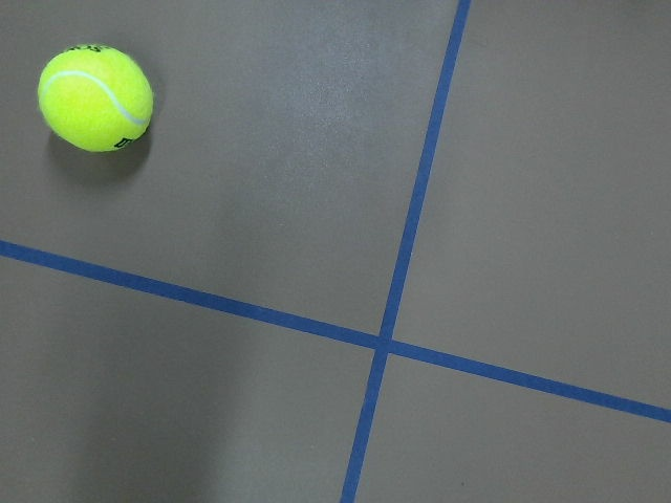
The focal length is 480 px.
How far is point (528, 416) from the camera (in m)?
0.369
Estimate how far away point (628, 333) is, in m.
0.390
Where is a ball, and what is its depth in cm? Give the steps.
Pixel: (94, 91)
Edges: (95, 45), (95, 151)
Size in pixels = 151 − 45 = 106 px
Physical size ≈ 6.5 cm
Depth = focal length × physical size / size in pixels = 480 × 6.5 / 106 = 29.4 cm
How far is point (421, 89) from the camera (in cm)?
39.1
